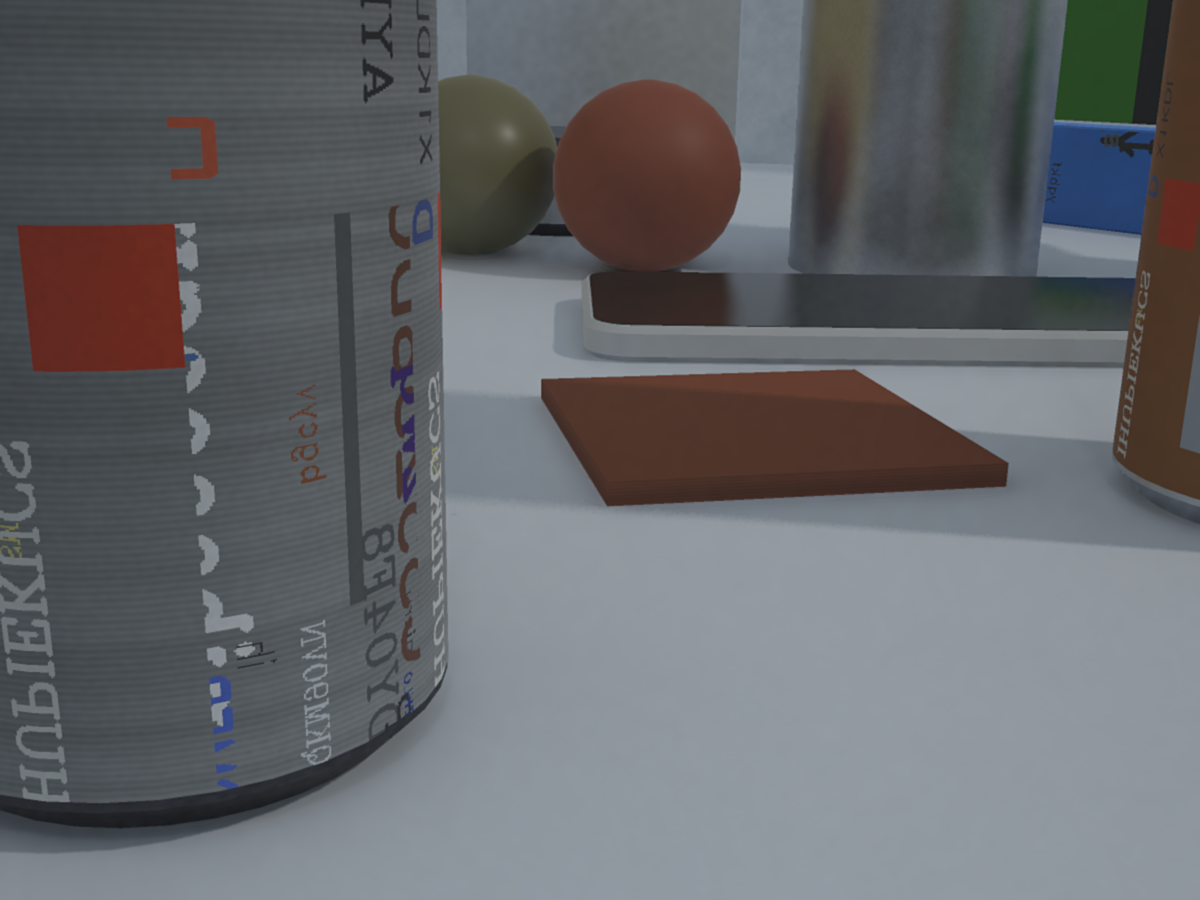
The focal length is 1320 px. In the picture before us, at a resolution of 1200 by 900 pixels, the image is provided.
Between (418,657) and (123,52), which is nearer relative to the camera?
(123,52)

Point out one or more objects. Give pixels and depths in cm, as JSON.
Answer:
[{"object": "mug", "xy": [924, 136], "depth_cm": 37.2}]

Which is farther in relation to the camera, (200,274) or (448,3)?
(448,3)

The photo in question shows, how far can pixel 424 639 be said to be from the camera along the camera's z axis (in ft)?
0.405

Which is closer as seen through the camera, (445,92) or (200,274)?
(200,274)

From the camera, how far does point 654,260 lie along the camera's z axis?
388mm

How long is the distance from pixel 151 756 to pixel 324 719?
1.4 cm

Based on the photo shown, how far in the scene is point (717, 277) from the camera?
13.62 inches

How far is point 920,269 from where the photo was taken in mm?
382

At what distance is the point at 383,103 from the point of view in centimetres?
10.5

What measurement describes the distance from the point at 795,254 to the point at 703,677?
28.8 centimetres

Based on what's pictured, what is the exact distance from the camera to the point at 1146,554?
0.589 ft

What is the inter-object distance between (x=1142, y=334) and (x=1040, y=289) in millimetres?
147

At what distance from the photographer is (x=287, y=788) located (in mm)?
114

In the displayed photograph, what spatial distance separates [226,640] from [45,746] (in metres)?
0.017

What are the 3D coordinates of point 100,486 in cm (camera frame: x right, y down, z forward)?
(-3.8, 0.3, 10.0)

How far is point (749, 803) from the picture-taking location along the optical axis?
11.8cm

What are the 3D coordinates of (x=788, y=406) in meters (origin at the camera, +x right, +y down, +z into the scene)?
(0.034, -0.008, 0.237)
